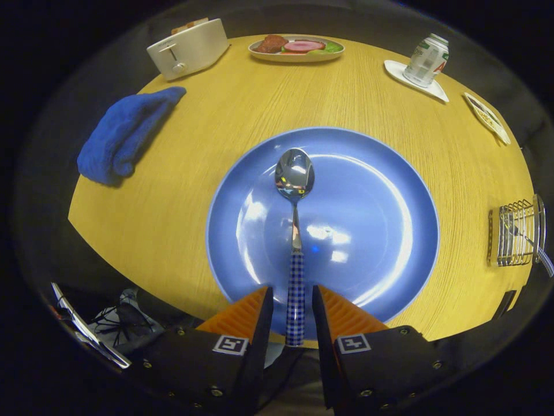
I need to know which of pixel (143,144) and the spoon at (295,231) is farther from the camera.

That would be pixel (143,144).

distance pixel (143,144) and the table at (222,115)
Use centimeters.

I get 12.2 cm.

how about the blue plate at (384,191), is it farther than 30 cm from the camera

No

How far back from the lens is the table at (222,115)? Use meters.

Close to 0.219 m.

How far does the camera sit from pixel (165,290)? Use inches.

I'd estimate 6.6 in.

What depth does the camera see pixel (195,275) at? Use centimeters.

It's about 16.8 cm away.

